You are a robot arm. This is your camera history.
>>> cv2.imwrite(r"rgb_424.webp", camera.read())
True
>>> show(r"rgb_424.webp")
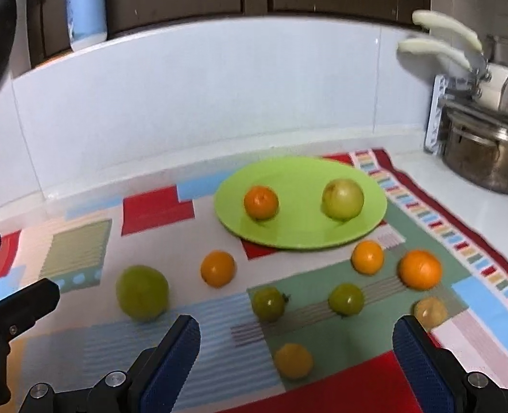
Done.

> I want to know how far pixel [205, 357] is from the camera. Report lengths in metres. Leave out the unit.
0.212
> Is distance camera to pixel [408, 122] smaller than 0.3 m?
no
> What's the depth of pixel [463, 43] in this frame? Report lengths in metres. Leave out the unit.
0.360
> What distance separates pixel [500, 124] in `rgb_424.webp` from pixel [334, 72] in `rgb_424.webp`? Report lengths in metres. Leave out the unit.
0.284
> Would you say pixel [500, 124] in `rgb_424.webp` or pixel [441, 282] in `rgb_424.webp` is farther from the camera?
pixel [500, 124] in `rgb_424.webp`
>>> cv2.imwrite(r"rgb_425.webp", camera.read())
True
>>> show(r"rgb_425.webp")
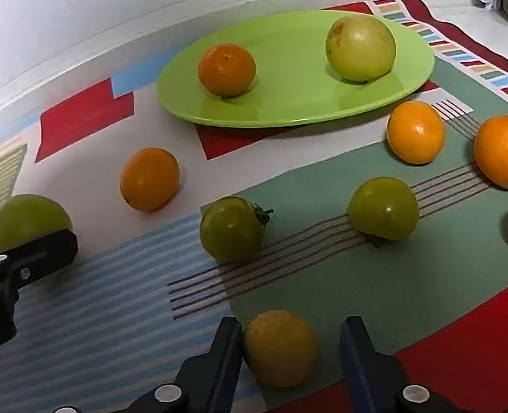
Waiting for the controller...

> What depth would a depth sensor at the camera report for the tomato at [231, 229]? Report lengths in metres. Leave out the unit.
0.144
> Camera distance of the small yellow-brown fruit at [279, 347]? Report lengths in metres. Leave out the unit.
0.104
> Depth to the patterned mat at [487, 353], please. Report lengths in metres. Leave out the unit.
0.103
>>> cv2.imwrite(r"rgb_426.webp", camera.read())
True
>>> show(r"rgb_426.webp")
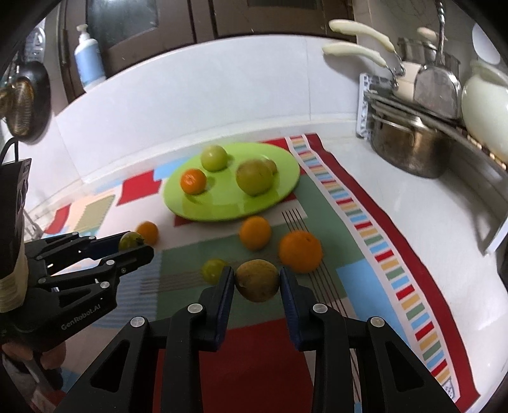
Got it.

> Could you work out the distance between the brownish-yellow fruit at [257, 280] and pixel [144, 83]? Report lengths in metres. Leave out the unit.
0.400
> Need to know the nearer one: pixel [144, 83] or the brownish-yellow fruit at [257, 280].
brownish-yellow fruit at [257, 280]
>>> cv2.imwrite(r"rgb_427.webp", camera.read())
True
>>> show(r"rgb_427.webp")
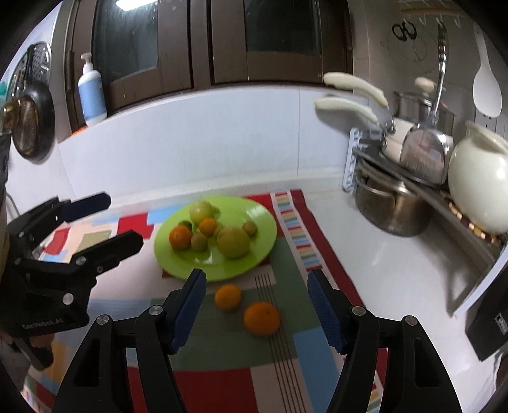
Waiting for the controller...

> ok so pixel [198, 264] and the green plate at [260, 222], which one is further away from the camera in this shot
green plate at [260, 222]
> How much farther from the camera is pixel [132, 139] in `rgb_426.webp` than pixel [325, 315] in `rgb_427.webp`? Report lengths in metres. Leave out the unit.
0.251
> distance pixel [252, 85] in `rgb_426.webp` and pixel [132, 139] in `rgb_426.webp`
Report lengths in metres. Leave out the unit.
0.279
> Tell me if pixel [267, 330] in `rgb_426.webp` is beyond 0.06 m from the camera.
yes
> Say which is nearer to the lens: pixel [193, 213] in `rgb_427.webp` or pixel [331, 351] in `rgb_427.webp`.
pixel [331, 351] in `rgb_427.webp`
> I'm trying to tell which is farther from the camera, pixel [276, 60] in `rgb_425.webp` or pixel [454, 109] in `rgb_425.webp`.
pixel [276, 60] in `rgb_425.webp`
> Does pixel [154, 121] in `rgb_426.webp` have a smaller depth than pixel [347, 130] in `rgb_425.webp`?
no
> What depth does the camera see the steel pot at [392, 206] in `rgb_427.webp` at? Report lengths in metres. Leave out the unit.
0.299
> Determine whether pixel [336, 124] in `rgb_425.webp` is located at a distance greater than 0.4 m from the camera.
no
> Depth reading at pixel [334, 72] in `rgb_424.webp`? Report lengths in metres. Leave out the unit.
0.438
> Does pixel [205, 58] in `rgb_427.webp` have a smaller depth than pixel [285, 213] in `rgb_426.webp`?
no
